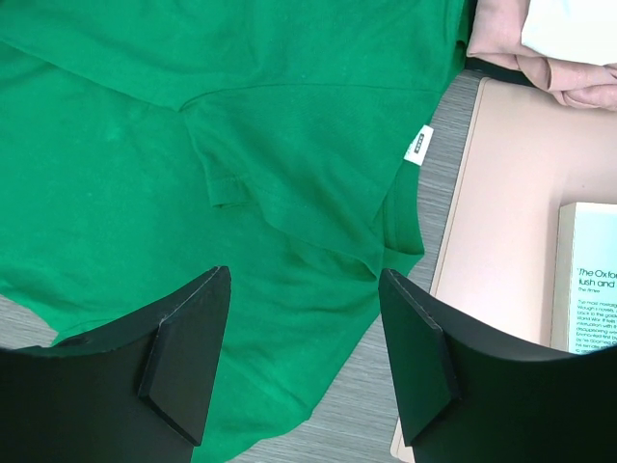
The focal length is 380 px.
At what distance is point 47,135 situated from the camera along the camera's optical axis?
0.963 ft

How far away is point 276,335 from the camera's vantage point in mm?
286

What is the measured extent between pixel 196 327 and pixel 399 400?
67 mm

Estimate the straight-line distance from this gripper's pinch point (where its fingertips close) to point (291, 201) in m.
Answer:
0.12

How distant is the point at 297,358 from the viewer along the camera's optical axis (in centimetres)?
28.5

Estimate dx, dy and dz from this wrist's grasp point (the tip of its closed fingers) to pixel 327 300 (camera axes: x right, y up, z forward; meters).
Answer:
(0.016, -0.034, 0.136)

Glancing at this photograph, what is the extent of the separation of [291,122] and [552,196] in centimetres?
20.8

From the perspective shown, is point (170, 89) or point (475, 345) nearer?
point (475, 345)

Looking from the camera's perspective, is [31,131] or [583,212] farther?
[31,131]

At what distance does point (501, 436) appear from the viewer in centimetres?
6.0

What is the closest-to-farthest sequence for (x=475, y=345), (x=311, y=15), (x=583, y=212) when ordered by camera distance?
(x=475, y=345), (x=583, y=212), (x=311, y=15)

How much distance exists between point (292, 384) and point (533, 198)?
233 millimetres

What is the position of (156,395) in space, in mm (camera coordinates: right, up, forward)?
(-32, -35, 79)

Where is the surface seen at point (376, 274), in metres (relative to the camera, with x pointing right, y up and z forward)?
(0.048, -0.031, 0.273)

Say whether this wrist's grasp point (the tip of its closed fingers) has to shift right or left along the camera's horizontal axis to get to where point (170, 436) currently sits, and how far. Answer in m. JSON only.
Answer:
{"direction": "left", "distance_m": 0.030}

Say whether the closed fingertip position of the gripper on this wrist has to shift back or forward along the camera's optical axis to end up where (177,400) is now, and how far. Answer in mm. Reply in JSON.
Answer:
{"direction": "back", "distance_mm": 58}

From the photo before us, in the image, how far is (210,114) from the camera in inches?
11.16

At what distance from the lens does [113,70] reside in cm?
28.9

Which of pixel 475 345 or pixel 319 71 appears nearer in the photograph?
pixel 475 345

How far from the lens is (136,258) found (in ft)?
0.95

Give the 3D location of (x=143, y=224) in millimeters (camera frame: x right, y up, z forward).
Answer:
(-129, 5, 290)

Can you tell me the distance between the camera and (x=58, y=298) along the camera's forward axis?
28.8cm

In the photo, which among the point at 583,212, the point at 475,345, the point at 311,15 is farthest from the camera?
the point at 311,15

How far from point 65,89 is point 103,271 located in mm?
146

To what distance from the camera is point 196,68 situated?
28.7 cm

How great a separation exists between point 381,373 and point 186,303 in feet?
0.74
